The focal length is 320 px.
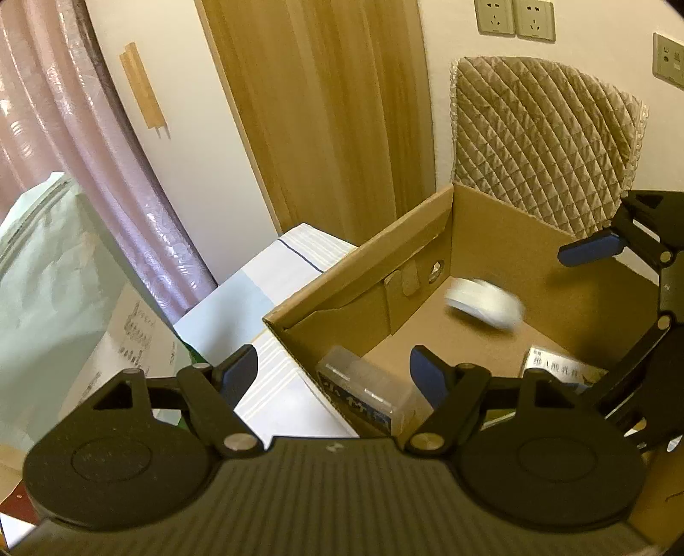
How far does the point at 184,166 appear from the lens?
25.17 inches

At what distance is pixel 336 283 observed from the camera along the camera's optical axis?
24.0cm

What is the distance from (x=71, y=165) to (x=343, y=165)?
0.951 m

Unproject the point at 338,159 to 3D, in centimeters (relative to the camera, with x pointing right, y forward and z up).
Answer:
(0.5, 51.4, 19.0)

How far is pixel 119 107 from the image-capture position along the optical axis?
77.5cm

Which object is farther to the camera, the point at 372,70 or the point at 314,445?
the point at 372,70

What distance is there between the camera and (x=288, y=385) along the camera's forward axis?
31.9 centimetres

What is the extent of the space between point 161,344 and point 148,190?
3.273 ft

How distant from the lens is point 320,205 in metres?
0.521

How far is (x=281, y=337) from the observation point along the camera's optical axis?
0.226 meters

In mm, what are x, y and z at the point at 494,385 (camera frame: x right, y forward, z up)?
(47, 82, -33)

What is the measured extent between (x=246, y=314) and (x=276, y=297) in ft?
0.148

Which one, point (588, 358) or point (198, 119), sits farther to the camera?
point (198, 119)

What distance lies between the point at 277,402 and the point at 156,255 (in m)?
1.085

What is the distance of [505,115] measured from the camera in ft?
1.751

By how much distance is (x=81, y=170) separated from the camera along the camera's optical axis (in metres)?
0.792

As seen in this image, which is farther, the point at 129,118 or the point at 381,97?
the point at 129,118
